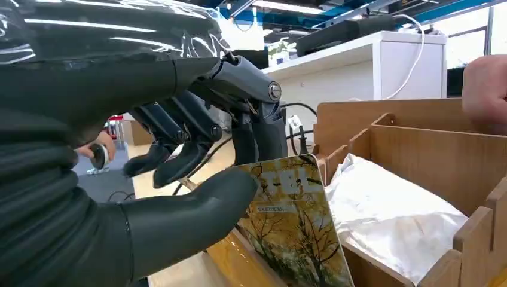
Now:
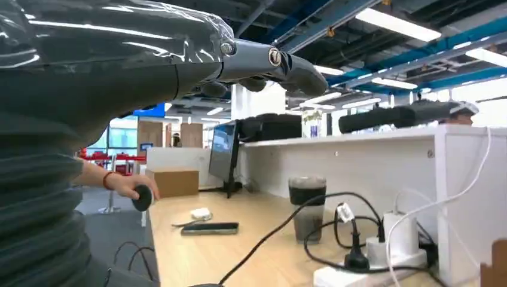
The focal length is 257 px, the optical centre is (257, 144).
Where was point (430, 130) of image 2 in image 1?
[369, 39]
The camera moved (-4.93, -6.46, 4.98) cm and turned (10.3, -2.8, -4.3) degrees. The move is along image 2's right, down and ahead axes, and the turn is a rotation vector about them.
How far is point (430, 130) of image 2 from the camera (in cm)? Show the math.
In image 1: (369, 39)
Lens distortion: small
With the camera's turn undone = (369, 39) rotated by (-10.3, 2.8, 4.3) degrees = (384, 97)
Shift in x = 384 - 430 = -46 px
Pixels from centre = 384 - 257 = 127 px
Depth = (focal length * move right - pixels from centre * move ahead) / shift = (257 * (-4.93) - 127 * 4.98) / (-46) = (-1267.01 - 632.46) / (-46) = -1899.47 / (-46) = 41.3 cm
